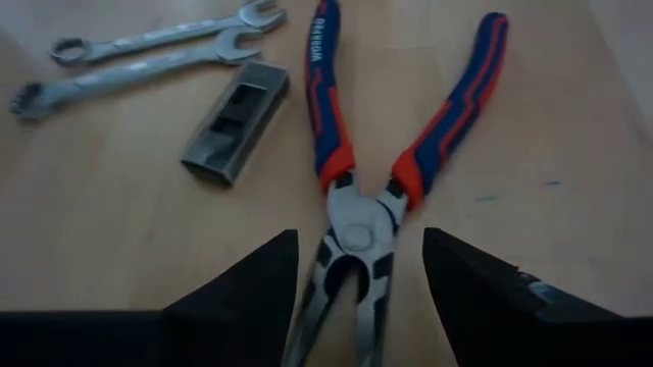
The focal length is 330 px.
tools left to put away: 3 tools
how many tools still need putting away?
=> 3 tools
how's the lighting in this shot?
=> pretty dim
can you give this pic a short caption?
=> pliers and wrenches on a tabletop
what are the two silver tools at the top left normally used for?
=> they're for tightening or loosening nuts and bolts.
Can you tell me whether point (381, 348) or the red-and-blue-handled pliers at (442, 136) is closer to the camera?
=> Point (381, 348).
